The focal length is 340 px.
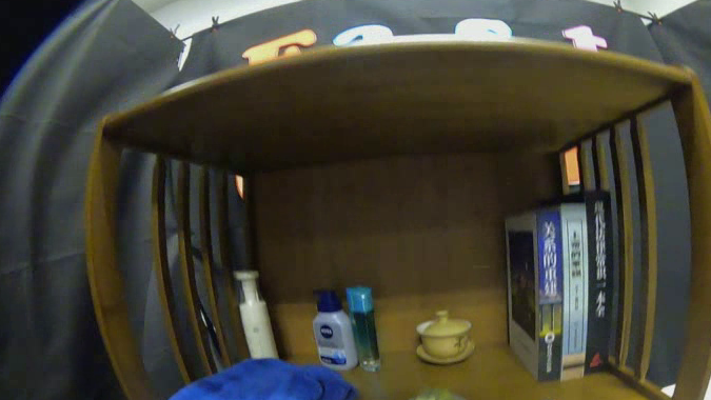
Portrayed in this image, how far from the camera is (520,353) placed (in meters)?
0.425

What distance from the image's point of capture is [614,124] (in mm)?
350

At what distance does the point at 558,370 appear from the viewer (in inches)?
12.94

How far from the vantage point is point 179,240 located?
1.379 feet

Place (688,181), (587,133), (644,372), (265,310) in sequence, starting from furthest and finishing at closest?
1. (265,310)
2. (587,133)
3. (644,372)
4. (688,181)

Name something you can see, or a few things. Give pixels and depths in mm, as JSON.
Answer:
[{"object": "white pump bottle", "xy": [256, 315], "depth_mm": 521}, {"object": "cabinet", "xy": [706, 231], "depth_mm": 178}, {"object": "slim teal bottle", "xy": [363, 327], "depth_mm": 498}, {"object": "saucer", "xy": [446, 361], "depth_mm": 456}]

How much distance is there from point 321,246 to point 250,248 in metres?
0.135

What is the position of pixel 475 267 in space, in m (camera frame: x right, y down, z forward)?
(0.204, 0.131, 0.553)

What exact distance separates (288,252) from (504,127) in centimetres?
43.4

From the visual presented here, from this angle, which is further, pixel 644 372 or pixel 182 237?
pixel 182 237

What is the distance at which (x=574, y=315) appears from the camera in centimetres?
33.5

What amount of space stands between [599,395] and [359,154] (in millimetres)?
529

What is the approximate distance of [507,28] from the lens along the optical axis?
112.2 cm

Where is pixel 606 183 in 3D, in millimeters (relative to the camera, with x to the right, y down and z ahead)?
(320, -43, 368)

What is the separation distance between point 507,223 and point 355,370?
373mm

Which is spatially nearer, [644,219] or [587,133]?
[644,219]

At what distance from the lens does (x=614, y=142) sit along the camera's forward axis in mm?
345

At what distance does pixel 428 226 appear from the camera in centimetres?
58.0
